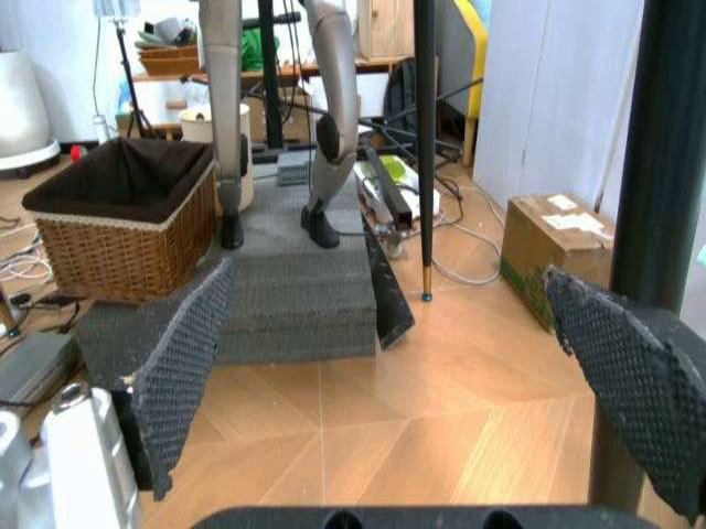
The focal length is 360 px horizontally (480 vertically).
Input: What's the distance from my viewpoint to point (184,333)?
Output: around 8.6 cm
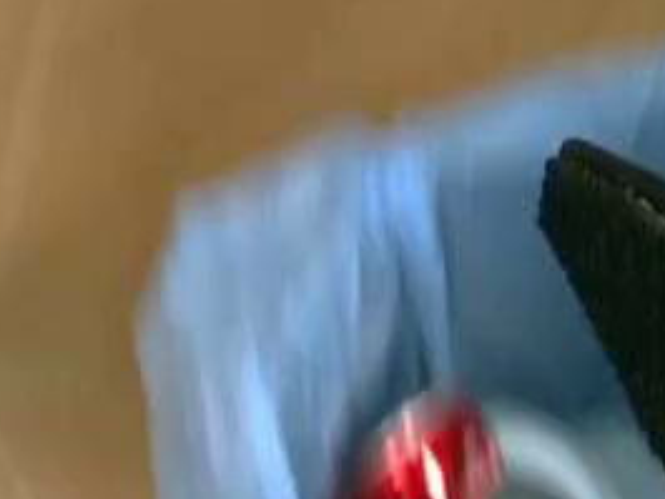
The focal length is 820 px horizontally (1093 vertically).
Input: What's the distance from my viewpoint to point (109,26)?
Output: around 57.9 cm
